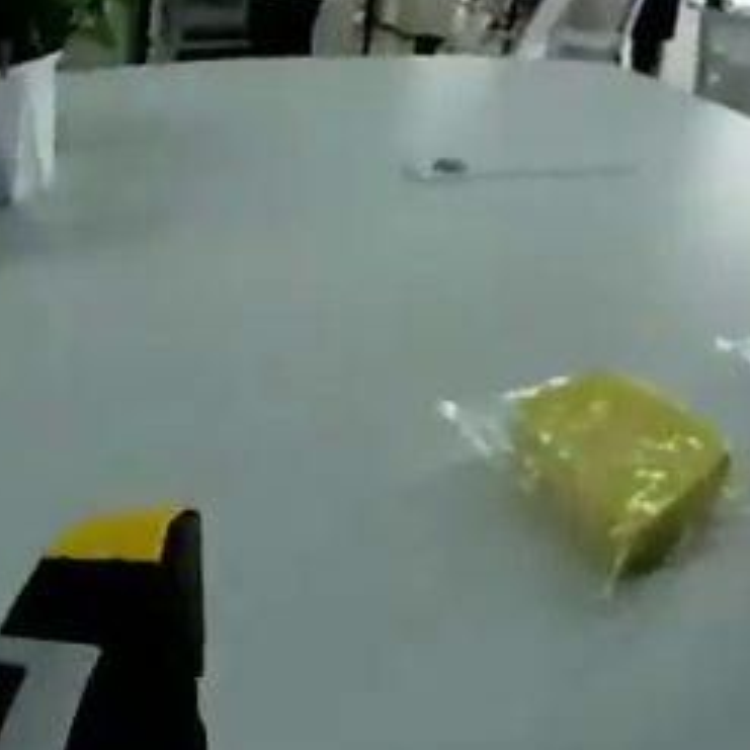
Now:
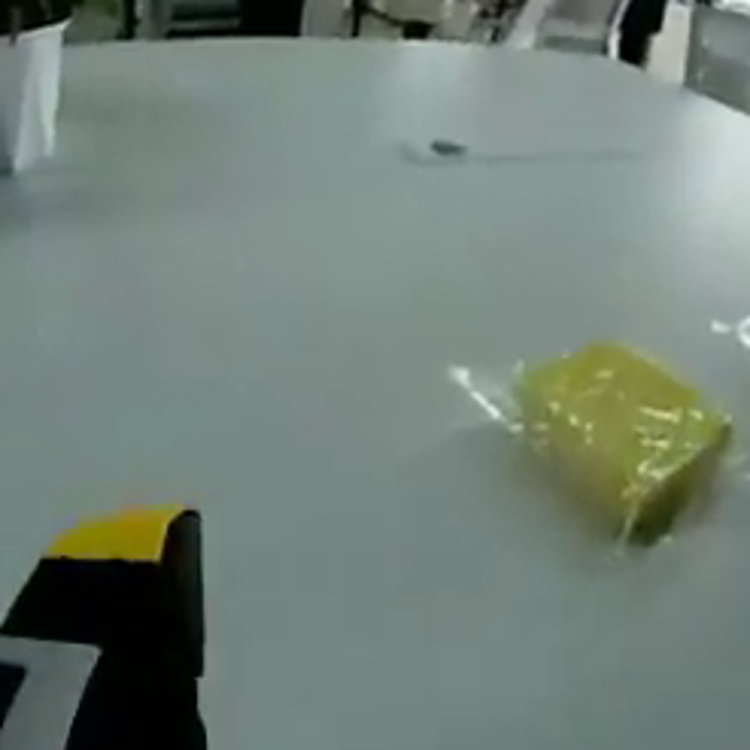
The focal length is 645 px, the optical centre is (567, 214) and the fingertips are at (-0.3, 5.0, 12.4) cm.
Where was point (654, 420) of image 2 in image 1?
[649, 451]
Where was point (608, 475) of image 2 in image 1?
[599, 510]
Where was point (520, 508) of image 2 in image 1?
[513, 544]
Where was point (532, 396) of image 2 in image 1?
[524, 429]
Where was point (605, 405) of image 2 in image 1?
[596, 438]
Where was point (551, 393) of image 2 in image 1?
[542, 426]
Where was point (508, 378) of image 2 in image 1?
[499, 410]
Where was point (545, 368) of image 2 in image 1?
[536, 400]
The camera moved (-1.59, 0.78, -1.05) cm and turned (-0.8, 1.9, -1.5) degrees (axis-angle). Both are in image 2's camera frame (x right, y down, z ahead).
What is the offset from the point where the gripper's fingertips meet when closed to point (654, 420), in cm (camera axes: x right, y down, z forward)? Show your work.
In image 1: (649, 451)
Lens distortion: small
With the camera's turn undone = (649, 451) rotated by (0.8, -1.9, 1.5) degrees = (621, 442)
Disparity in x = 621 − 654 = -33 px
Pixels from centre = 621 − 567 = 54 px
Depth = (focal length × move right − pixels from centre × move ahead) / disparity = (645 × (-1.59) − 54 × (-1.05)) / (-33) = (-1025.55 − (-56.7)) / (-33) = -968.85 / (-33) = 29.4 cm
Right of the camera ≈ 4.2 cm
Down from the camera ≈ 9.8 cm
From the fingertips = (right, down, depth) − fingertips = (4.2, 9.8, 29.4) − (-0.3, 5.0, 12.4) = (4.5, 4.8, 17.0) cm
Would closing now pinch that exact spot? no
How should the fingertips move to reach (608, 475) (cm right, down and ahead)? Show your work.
In image 1: (599, 510)
Lens distortion: significant, but it mostly cancels in the depth
With the camera's turn undone = (599, 510) rotated by (0.8, -1.9, 1.5) degrees = (570, 499)
Disparity in x = 570 − 608 = -38 px
Pixels from centre = 570 − 567 = 3 px
Depth = (focal length × move right − pixels from centre × move ahead) / disparity = (645 × (-1.59) − 3 × (-1.05)) / (-38) = (-1025.55 − (-3.15)) / (-38) = -1022.4 / (-38) = 26.9 cm
Right of the camera ≈ 1.9 cm
Down from the camera ≈ 11.5 cm
From the fingertips = (right, down, depth) − fingertips = (1.9, 11.5, 26.9) − (-0.3, 5.0, 12.4) = (2.2, 6.5, 14.5) cm
Would closing now pinch that exact spot? no
